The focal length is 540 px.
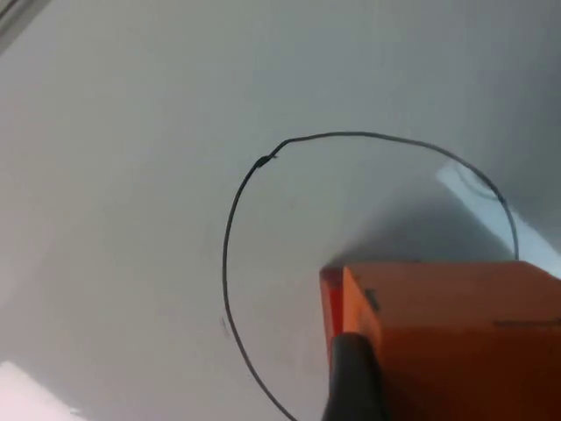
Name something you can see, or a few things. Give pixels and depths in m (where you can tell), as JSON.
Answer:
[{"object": "red cube", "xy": [330, 297]}, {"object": "circle", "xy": [230, 228], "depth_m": 0.252}, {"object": "orange cube", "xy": [457, 337], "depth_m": 0.105}]

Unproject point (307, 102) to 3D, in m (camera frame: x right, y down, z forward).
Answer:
(0.011, -0.055, 0.252)

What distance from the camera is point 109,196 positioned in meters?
0.255

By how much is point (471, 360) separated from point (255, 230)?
15.6 centimetres

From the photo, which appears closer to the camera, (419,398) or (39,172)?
(419,398)

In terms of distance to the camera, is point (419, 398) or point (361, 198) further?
point (361, 198)

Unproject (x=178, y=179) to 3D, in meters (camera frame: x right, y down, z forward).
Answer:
(-0.050, -0.019, 0.253)

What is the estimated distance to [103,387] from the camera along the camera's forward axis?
25.9cm

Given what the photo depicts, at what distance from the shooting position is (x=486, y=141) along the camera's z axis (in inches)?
9.85

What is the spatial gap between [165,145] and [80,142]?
0.134 feet

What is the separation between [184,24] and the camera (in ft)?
0.837

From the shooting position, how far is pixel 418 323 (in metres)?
0.108

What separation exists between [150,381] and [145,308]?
3.5 cm

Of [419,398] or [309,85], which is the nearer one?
[419,398]

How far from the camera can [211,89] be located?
254mm

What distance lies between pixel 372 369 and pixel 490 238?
0.571ft

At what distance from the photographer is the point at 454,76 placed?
251 millimetres

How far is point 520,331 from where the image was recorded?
4.10 inches
